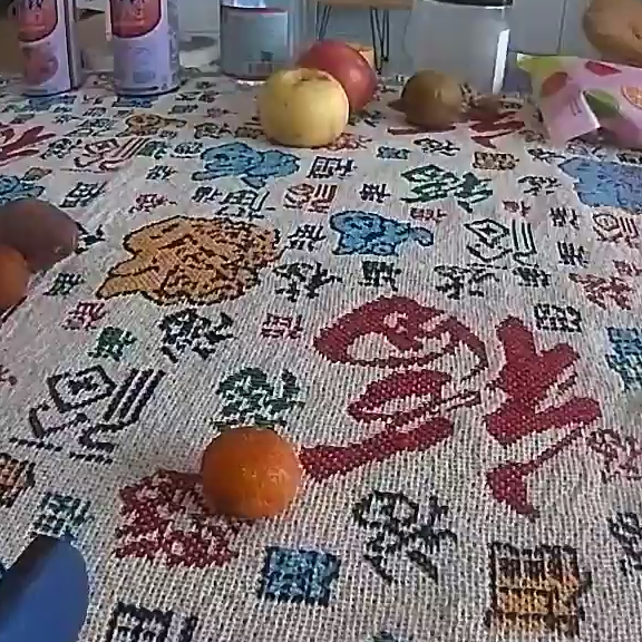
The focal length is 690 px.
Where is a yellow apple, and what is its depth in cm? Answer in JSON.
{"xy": [304, 108], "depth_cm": 46.6}
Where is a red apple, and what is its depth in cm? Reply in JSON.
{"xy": [336, 58], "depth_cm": 51.3}
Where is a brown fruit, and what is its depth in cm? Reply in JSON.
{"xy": [1, 274], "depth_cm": 29.4}
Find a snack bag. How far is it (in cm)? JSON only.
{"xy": [639, 108], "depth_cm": 51.3}
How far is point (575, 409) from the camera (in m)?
0.273
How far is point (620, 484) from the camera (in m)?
0.239
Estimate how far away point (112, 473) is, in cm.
23.1
